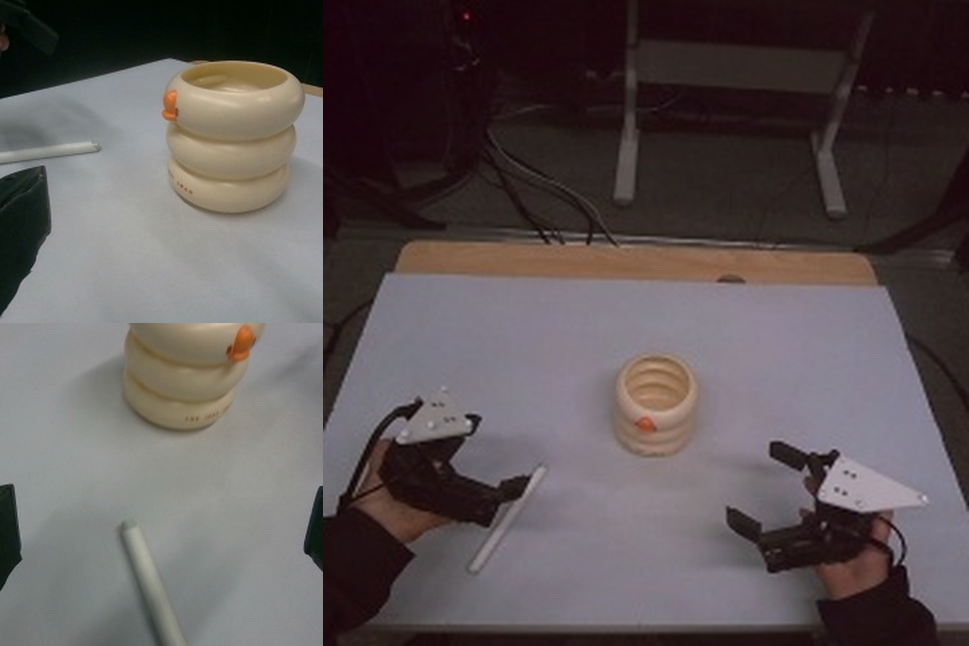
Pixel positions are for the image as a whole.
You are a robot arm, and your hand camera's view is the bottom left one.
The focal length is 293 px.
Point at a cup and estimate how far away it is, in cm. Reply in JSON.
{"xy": [186, 377], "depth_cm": 21.4}
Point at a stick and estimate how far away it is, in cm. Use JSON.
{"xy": [148, 579], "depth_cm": 18.7}
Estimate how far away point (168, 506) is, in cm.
22.3
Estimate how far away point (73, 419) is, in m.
0.266
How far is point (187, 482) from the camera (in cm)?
23.7
